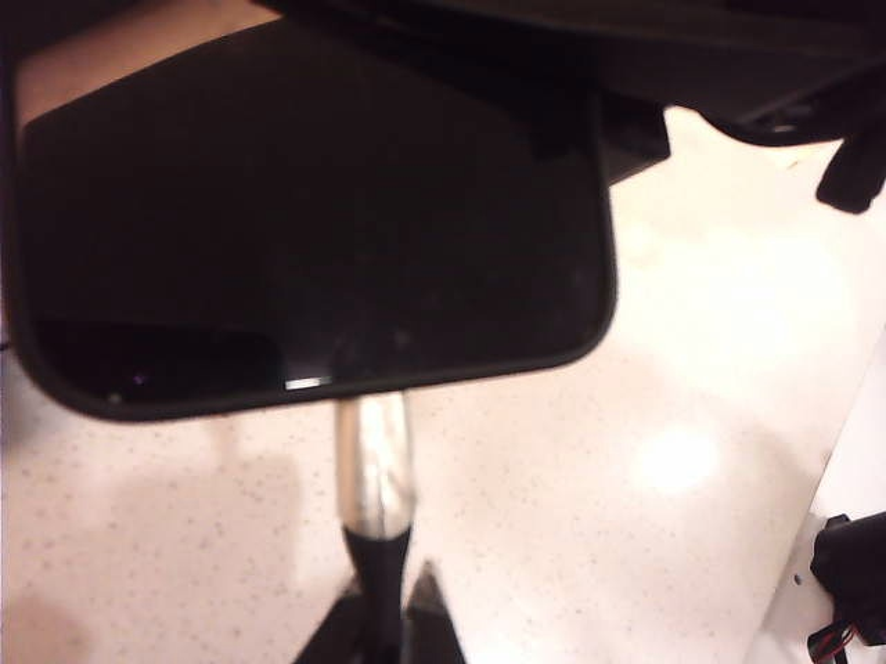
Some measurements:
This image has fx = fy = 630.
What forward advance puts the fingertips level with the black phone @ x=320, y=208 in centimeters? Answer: 1.0
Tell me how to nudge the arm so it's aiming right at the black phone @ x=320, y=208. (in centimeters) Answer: left 0.7 / up 5.5
